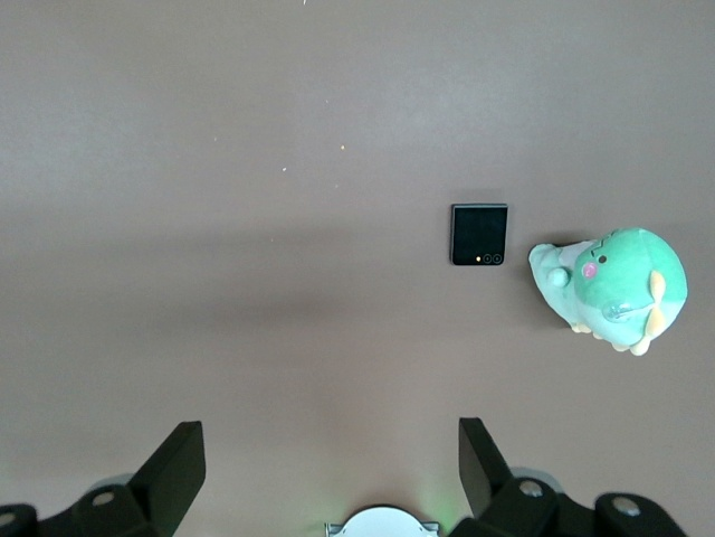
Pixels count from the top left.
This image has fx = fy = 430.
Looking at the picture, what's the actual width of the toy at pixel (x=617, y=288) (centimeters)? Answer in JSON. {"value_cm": 15.8}
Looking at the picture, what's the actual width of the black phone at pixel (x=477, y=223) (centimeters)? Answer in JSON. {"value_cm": 7.2}
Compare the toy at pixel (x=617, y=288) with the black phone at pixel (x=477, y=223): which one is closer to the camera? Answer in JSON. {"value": "toy"}
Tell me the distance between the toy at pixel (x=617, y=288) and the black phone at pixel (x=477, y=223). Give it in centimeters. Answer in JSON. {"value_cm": 19.4}
